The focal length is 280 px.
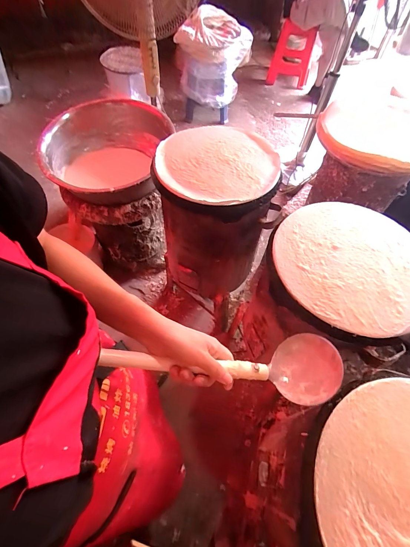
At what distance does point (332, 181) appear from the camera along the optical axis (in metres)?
0.98

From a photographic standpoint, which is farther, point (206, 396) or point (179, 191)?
point (206, 396)

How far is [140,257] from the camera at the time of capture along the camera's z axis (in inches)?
57.09

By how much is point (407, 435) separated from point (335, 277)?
1.019 ft

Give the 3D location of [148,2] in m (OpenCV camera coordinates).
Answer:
(-0.195, -0.928, 0.963)

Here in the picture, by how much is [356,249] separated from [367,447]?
0.42 metres

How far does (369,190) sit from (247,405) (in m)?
0.97

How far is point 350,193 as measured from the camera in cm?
97.5

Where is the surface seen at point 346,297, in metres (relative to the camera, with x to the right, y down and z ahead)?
(0.306, 0.052, 0.605)

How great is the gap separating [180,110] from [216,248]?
2051 millimetres

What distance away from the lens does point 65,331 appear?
0.25 metres

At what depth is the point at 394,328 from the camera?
57.6cm

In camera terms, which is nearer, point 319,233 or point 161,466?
point 161,466

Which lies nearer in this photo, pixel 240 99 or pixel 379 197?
pixel 379 197

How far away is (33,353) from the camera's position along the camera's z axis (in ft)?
0.72

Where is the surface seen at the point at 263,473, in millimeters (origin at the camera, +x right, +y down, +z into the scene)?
(144, 495, 694)

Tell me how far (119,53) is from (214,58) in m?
0.68

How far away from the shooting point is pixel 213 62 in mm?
1957

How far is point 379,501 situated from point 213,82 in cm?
247.4

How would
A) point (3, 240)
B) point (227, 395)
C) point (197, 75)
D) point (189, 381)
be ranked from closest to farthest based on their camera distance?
point (3, 240) → point (189, 381) → point (227, 395) → point (197, 75)

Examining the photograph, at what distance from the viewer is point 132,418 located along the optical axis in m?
0.42

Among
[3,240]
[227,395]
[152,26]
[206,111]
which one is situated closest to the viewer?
[3,240]

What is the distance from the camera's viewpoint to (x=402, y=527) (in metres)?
0.40
